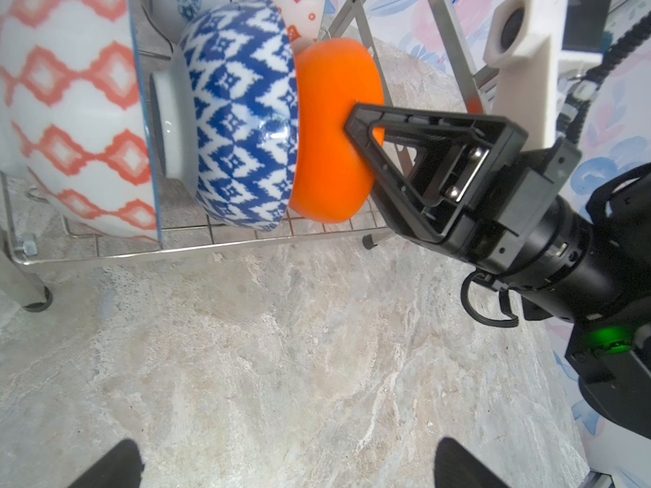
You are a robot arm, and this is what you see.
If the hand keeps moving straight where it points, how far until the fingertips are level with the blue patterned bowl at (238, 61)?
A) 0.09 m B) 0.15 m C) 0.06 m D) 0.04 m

A)

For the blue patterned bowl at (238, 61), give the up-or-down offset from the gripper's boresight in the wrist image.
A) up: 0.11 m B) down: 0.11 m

A)

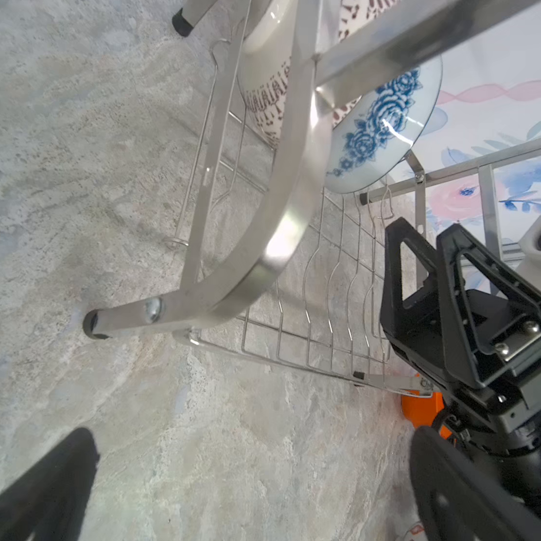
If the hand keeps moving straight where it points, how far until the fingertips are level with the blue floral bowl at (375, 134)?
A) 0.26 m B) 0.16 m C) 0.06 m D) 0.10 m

B)

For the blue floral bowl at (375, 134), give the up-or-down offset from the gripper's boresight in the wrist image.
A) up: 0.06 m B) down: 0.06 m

A)

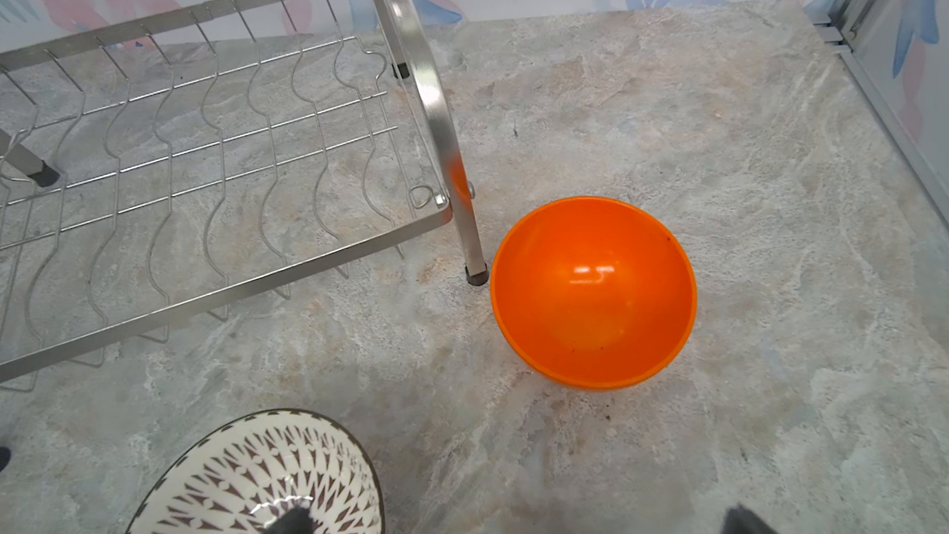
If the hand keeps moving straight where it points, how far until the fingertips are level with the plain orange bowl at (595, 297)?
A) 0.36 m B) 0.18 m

B)

